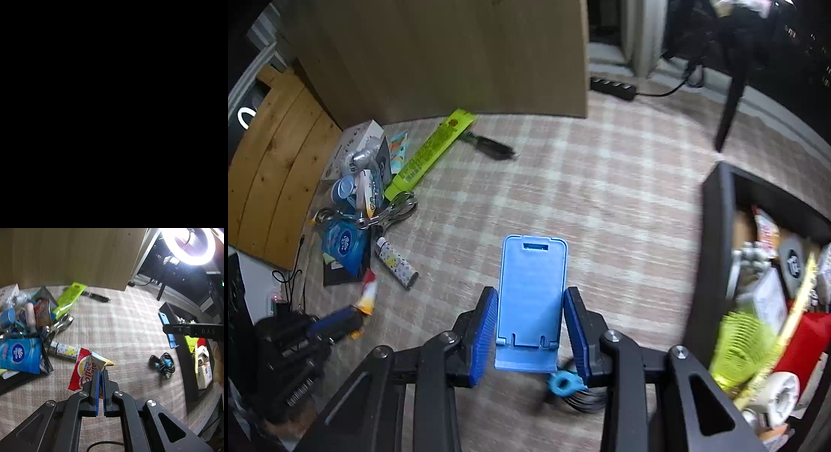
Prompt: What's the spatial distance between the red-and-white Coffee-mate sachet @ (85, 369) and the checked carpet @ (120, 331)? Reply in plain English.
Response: A straight line from the red-and-white Coffee-mate sachet @ (85, 369) to the checked carpet @ (120, 331) would be 0.149 m long.

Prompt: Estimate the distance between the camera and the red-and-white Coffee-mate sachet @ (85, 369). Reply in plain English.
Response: The red-and-white Coffee-mate sachet @ (85, 369) is at a depth of 0.122 m.

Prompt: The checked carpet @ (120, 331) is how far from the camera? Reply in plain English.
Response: The image puts the checked carpet @ (120, 331) at a depth of 0.250 m.

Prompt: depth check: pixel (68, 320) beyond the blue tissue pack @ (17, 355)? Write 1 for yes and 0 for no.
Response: 1

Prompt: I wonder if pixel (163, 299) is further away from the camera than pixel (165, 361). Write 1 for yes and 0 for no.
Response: 1

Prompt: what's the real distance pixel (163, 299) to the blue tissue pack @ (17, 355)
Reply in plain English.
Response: The distance of pixel (163, 299) from the blue tissue pack @ (17, 355) is about 0.562 m.

